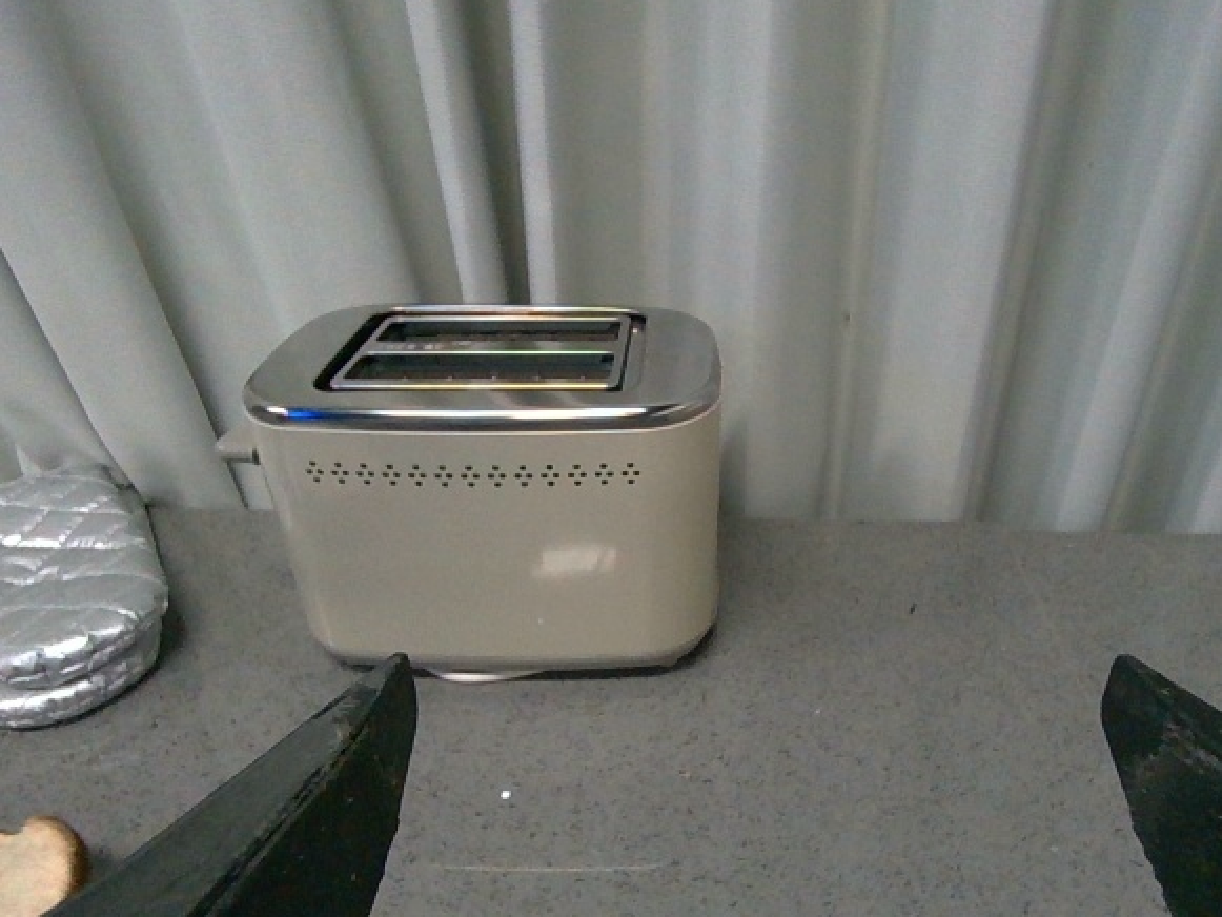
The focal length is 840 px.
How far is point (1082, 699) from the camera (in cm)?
48.1
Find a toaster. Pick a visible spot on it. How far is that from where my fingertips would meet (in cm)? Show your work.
Where the fingertips would meet: pixel (740, 677), depth: about 10.0 cm
Toaster: pixel (493, 478), depth: about 41.8 cm
Ahead = object depth - fingertip depth = 41.8 - 10.0 = 31.8 cm
Right of the fingertips: about -9.8 cm
Down from the fingertips: about -2.8 cm
Distance = sqrt(ahead^2 + right^2 + down^2) = sqrt(31.8^2 + (-9.8)^2 + (-2.8)^2) = 33.4 cm
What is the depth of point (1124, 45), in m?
0.502
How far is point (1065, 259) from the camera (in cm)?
57.6
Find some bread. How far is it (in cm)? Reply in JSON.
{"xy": [45, 859], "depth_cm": 37.4}
